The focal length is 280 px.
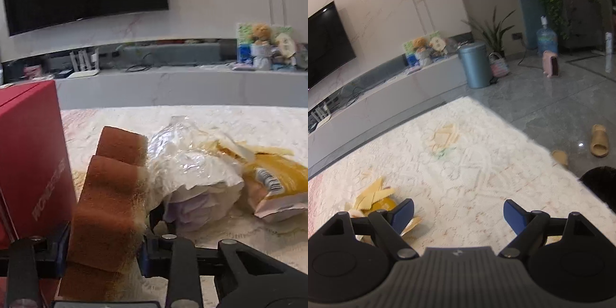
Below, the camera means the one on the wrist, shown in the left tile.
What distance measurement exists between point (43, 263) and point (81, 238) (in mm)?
19

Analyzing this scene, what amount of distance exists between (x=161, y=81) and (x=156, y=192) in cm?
145.5

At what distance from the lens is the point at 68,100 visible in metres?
1.675

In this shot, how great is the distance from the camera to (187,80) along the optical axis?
1538mm

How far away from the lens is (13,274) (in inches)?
2.64

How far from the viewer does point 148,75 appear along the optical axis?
5.100 ft

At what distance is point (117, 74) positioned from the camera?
62.59 inches

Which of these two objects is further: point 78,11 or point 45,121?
point 78,11

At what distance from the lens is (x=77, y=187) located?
274 mm

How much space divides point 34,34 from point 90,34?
433 mm

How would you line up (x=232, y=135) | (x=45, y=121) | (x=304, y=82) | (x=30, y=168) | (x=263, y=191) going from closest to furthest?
(x=30, y=168) < (x=45, y=121) < (x=263, y=191) < (x=232, y=135) < (x=304, y=82)

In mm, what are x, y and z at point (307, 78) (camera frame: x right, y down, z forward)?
(928, -437, 1411)

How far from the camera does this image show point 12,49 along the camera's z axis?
1.797 metres

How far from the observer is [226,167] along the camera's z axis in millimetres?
189

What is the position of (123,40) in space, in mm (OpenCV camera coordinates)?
(-176, -752, 1708)

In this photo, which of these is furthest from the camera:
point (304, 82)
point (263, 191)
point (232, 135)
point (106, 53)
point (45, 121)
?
point (106, 53)

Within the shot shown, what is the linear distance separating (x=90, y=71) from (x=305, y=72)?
1364 millimetres

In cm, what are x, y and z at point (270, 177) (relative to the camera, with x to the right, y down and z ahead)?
(8.8, 1.6, 19.3)

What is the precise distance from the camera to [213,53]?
169.0 cm

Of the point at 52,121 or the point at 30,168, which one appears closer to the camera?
the point at 30,168

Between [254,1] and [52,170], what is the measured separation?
1797 millimetres

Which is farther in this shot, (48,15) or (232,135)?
(48,15)

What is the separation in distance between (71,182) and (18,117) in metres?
0.094
